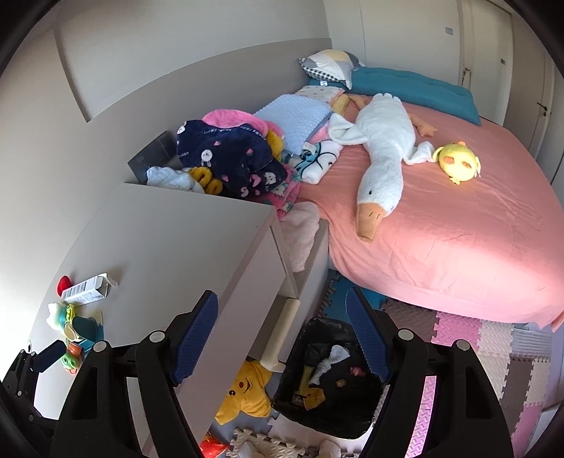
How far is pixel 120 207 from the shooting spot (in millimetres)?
403

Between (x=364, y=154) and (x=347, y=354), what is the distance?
2.662 feet

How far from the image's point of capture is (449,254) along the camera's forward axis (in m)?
0.543

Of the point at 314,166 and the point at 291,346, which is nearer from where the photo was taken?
the point at 291,346

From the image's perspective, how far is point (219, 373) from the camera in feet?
0.828

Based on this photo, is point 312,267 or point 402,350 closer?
point 402,350

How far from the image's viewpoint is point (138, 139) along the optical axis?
19.10 inches

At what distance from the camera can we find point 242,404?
65.5 cm

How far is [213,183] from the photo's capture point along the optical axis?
0.514 m

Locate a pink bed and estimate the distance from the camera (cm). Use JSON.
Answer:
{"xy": [440, 218], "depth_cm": 56.6}

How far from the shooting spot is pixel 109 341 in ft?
0.674

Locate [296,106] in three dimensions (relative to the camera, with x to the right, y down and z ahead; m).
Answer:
(0.066, -0.570, 0.822)

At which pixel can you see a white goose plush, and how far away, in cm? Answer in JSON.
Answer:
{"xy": [381, 151], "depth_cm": 66.0}

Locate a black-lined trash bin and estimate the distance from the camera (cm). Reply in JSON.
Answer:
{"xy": [328, 384], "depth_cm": 68.6}

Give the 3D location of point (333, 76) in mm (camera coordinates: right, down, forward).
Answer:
(373, -1145, 1205)

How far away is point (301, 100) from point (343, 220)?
61.9 centimetres

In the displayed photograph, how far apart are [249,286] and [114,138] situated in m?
0.548

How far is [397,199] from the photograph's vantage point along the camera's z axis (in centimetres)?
56.4

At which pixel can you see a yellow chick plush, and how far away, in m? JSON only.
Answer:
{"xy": [458, 162], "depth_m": 0.599}

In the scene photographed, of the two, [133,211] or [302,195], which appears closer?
[133,211]

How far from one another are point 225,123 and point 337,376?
0.965 metres
